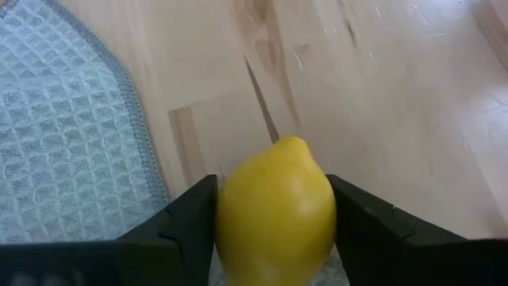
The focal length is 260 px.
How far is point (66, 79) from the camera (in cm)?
11.2
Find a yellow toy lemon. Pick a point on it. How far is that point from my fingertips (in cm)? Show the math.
Where the fingertips would meet: pixel (278, 186), depth ≈ 10.9 cm
Yellow toy lemon: pixel (275, 218), depth ≈ 7.9 cm
Ahead = object depth - fingertip depth = 7.9 - 10.9 = -3.0 cm
Right of the fingertips ≈ -0.4 cm
Down from the fingertips ≈ 0.5 cm
Distance = sqrt(ahead^2 + right^2 + down^2) = sqrt((-3.0)^2 + (-0.4)^2 + 0.5^2) = 3.1 cm
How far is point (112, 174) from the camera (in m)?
0.11
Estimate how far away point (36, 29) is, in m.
0.13
